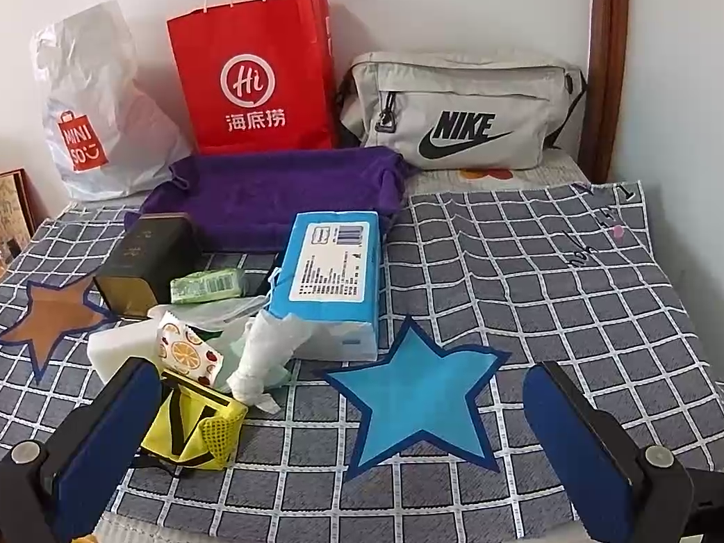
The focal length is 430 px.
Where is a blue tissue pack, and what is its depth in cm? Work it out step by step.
Position in the image: (327, 285)
Edges: (273, 284), (378, 287)
Size in pixels = √((378 − 273)² + (287 − 284)²) = 105 px
Real size ≈ 9.2 cm
Distance = focal length × real size ÷ size in pixels = 430 × 9.2 ÷ 105 = 37.7 cm
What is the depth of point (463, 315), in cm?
39.2
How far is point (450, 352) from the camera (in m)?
0.356
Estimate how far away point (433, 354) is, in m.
0.365
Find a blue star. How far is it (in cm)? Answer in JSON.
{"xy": [420, 391], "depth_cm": 33.2}
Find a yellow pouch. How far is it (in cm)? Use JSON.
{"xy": [196, 429], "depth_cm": 28.9}
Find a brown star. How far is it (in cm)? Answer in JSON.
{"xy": [57, 313], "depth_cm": 44.1}
